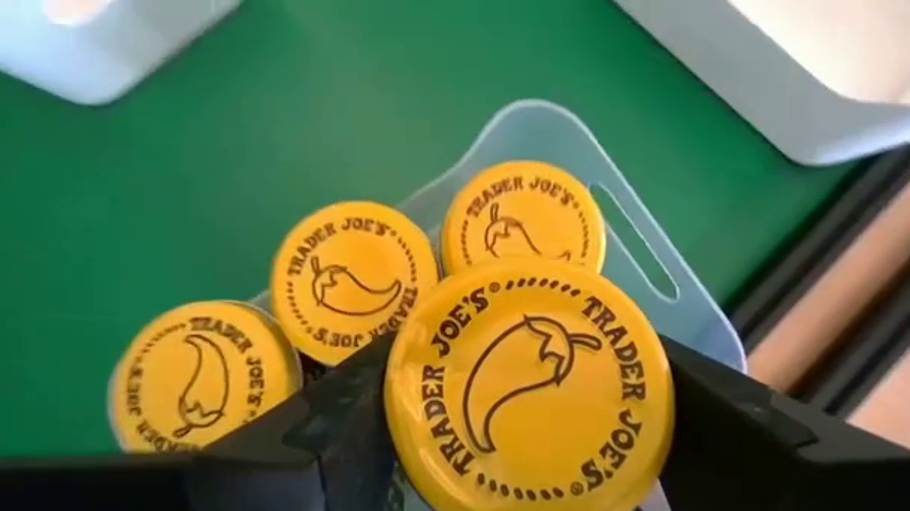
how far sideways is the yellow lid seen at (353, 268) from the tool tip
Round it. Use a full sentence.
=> The lateral offset of the yellow lid seen at (353, 268) from the gripper fingertips is 5 centimetres to the left.
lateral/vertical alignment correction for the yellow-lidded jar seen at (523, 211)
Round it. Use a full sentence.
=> Depth aside, aligning with the yellow-lidded jar seen at (523, 211) needs a move of 0 centimetres to the right and 2 centimetres up.
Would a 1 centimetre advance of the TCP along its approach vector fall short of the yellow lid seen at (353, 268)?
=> yep
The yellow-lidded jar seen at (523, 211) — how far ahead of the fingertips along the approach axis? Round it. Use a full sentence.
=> Depth-wise, along the approach, the yellow-lidded jar seen at (523, 211) lies in front of the fingers by 4 centimetres.
